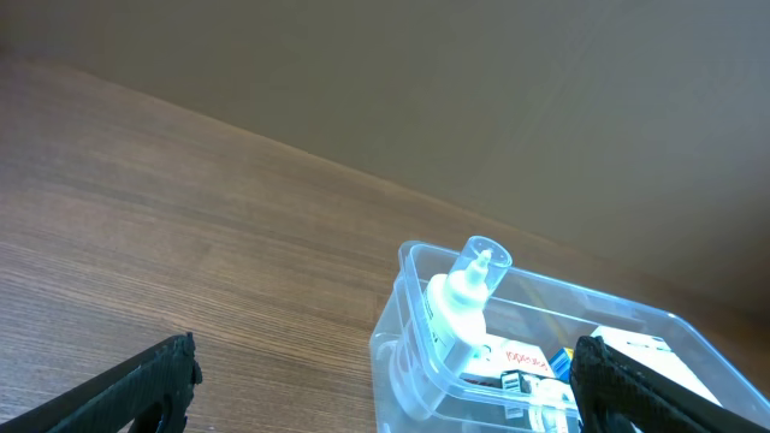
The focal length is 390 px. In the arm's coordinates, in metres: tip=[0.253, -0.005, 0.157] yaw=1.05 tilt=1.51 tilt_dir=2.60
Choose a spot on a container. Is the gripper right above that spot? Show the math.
Container: at (548, 348)
Going straight down, the gripper lands: below the picture
Offset right in the picture ≈ 0.238 m
Offset up in the picture ≈ 0.208 m
Picture right, in the arm's axes = (cos(yaw), sin(yaw)) = (cos(1.05), sin(1.05)) = (0.498, 0.867)
Picture up, in the arm's axes = (-sin(yaw), cos(yaw)) = (-0.867, 0.498)
Move = offset right * picture right + offset up * picture up = 0.238 * (0.498, 0.867) + 0.208 * (-0.867, 0.498) = (-0.062, 0.310) m
Goal = tip + move = (0.253, -0.005) + (-0.062, 0.310) = (0.191, 0.305) m
Length of the move = sqrt((-0.062)^2 + 0.310^2) = 0.316 m
Lined up (within 0.02 m)? 0.316 >= 0.02, so no
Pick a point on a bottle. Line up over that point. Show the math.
Bottle: at (463, 306)
Going straight down, the gripper lands: below the picture
Offset right in the picture ≈ 0.080 m
Offset up in the picture ≈ 0.117 m
Picture right, in the arm's axes = (cos(yaw), sin(yaw)) = (cos(1.05), sin(1.05)) = (0.498, 0.867)
Picture up, in the arm's axes = (-sin(yaw), cos(yaw)) = (-0.867, 0.498)
Move = offset right * picture right + offset up * picture up = 0.080 * (0.498, 0.867) + 0.117 * (-0.867, 0.498) = (-0.062, 0.128) m
Goal = tip + move = (0.253, -0.005) + (-0.062, 0.128) = (0.191, 0.123) m
Length of the move = sqrt((-0.062)^2 + 0.128^2) = 0.142 m
Lined up already (within 0.02 m)? 0.142 >= 0.02, so no
